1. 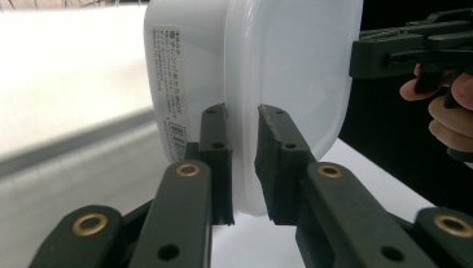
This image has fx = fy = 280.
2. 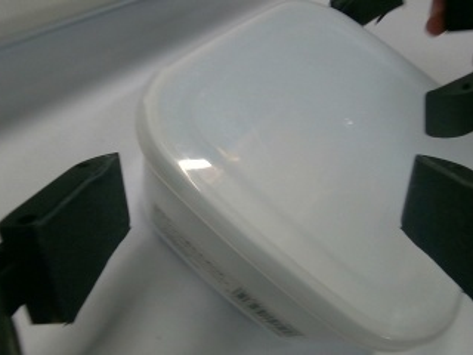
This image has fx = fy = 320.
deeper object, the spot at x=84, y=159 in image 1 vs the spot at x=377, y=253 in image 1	The spot at x=84, y=159 in image 1
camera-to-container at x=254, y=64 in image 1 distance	4.6 inches
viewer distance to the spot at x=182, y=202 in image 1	2.5 inches
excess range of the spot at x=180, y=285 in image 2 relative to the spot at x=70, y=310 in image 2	2.2 inches
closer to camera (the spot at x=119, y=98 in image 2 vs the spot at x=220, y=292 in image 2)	The spot at x=220, y=292 in image 2
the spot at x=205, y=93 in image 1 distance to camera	5.7 inches
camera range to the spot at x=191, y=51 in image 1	5.5 inches
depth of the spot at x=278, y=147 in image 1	3.4 inches
